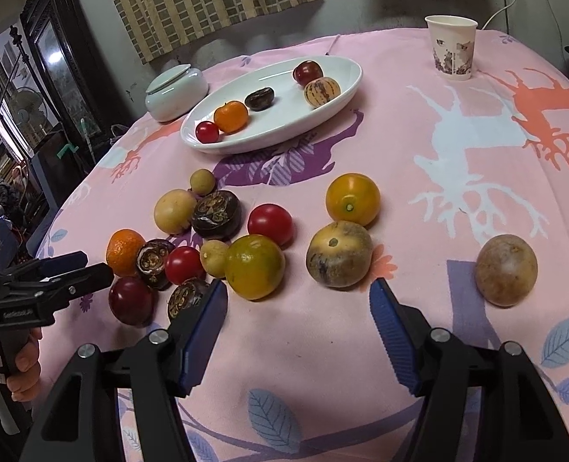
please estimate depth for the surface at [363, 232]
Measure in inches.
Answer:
About 6.0 in
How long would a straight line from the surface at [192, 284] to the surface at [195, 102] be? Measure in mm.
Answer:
About 428 mm
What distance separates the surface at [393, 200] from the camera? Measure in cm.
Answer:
About 18.6 cm
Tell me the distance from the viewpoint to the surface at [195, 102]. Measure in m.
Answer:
About 0.467 m
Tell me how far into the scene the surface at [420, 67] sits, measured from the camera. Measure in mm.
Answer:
About 299 mm
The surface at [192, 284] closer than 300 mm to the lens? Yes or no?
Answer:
Yes
